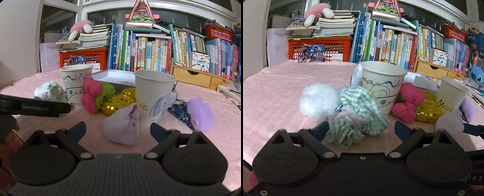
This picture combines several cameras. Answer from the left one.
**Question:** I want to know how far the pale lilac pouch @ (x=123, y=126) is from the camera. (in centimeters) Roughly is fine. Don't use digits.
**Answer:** Fourteen centimetres.

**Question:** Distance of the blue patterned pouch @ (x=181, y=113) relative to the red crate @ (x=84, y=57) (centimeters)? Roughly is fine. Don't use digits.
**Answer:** Sixty-two centimetres.

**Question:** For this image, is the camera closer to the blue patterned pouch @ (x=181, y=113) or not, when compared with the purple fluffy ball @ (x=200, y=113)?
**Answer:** No.

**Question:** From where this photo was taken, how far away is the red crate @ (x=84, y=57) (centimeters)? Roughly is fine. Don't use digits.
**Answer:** Sixty-five centimetres.

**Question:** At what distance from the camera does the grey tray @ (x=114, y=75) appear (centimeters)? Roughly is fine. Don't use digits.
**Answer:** Fifty-three centimetres.

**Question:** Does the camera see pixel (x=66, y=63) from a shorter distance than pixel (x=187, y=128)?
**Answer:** No.

